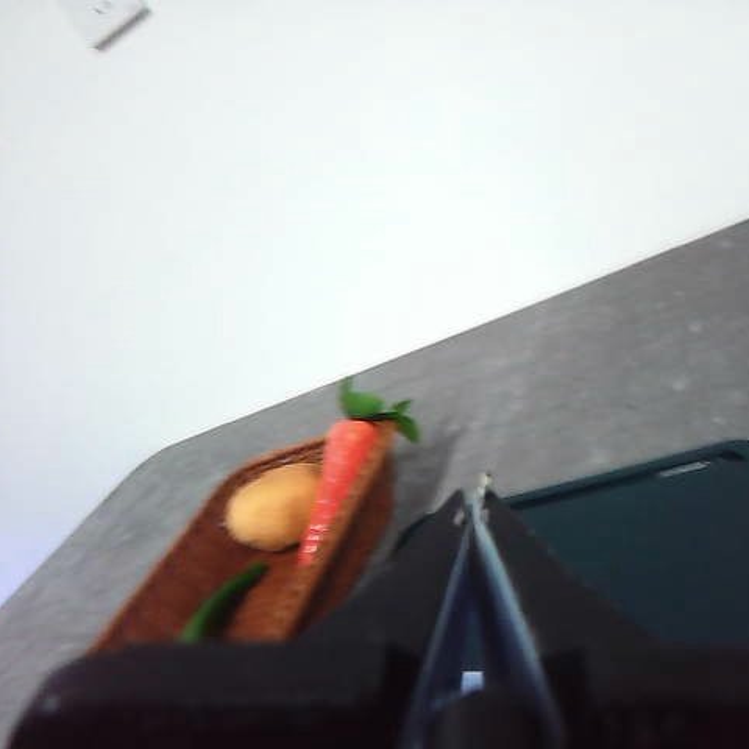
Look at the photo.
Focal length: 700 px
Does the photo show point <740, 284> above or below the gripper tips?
Above
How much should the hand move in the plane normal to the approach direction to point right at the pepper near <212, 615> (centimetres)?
Left: 17.9 cm, then down: 26.2 cm
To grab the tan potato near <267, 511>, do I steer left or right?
Left
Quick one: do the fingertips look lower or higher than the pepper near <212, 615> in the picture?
Higher
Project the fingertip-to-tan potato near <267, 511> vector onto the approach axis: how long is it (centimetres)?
35.5 cm
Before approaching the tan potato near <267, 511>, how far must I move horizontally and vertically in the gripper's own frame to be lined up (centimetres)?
Left: 15.8 cm, then down: 22.6 cm
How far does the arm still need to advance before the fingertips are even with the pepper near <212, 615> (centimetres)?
28.1 cm
